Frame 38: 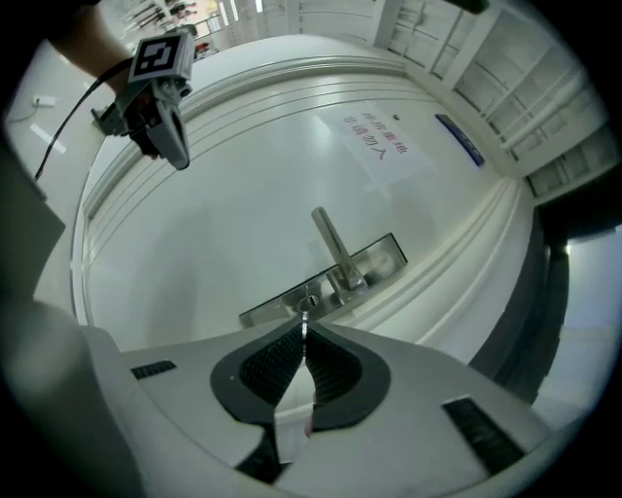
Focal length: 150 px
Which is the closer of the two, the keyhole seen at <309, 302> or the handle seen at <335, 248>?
The handle is closer.
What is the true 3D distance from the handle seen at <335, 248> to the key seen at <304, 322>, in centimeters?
About 12.2 cm apart.
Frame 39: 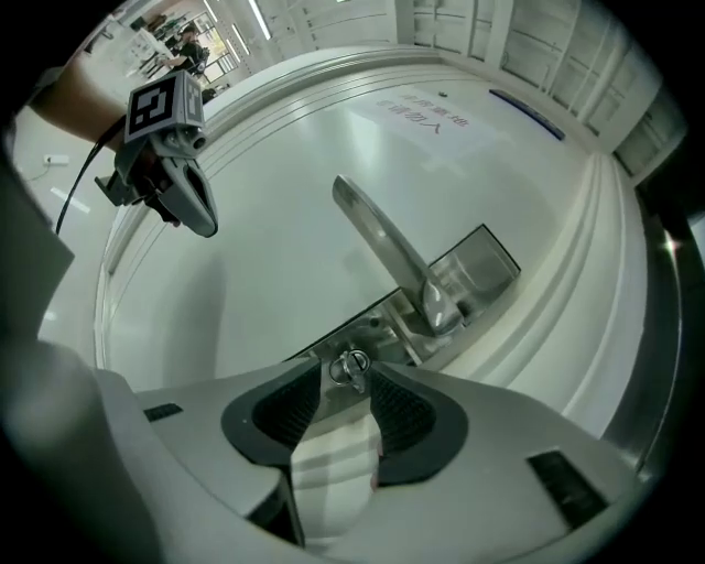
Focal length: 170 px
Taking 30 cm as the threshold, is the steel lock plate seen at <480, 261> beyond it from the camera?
no
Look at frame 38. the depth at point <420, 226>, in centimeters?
I'd say 28.7 cm.
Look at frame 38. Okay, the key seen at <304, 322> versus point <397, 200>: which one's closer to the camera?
The key seen at <304, 322>.
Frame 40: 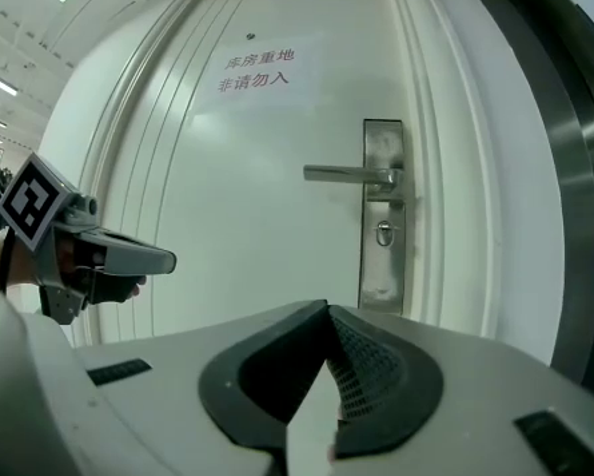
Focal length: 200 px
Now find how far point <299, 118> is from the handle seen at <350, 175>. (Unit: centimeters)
It's about 19.2 cm.
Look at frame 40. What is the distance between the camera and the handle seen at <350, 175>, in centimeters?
I'd say 25.5 cm.
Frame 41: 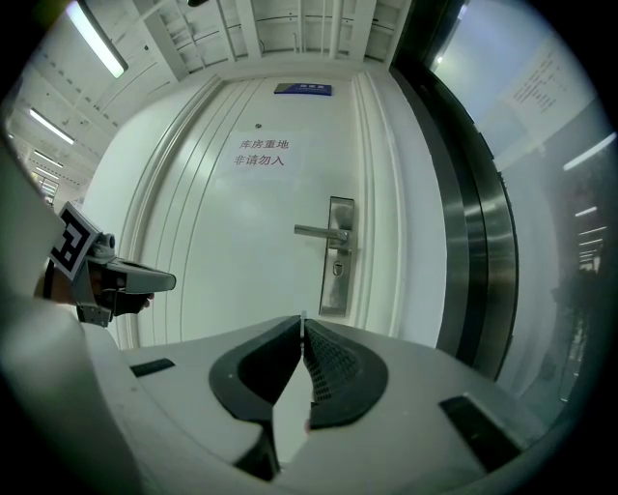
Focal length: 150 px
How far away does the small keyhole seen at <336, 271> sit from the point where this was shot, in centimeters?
Looks like 38.6 cm.
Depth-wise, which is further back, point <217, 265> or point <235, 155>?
Farther: point <235, 155>
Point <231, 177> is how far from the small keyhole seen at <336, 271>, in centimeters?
Somewhere around 46.0 cm.
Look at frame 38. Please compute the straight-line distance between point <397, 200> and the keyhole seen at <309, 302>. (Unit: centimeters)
29.0 cm
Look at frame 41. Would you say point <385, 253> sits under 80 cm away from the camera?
yes
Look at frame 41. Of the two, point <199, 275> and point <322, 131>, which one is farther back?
Point <322, 131> is the farther one.
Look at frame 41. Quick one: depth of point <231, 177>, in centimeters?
The camera is 44.2 cm from point <231, 177>.
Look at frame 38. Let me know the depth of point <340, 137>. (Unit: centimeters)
Somewhere near 33.0 cm.
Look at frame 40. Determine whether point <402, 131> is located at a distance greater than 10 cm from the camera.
yes
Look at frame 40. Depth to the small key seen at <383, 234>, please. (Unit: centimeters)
The depth is 29.8 cm.
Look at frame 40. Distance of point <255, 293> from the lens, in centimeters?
It's about 35.6 cm away.
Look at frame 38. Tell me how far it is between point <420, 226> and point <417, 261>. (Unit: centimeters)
Roughly 8.3 cm in a straight line.
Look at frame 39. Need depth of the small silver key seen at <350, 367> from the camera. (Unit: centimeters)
14.2 cm, roughly.
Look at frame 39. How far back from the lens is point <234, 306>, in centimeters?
Somewhere near 18.6 cm.
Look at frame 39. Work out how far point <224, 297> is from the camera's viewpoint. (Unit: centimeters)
I'd estimate 19.2 cm.
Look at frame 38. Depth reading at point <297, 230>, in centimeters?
That's 28.2 cm.
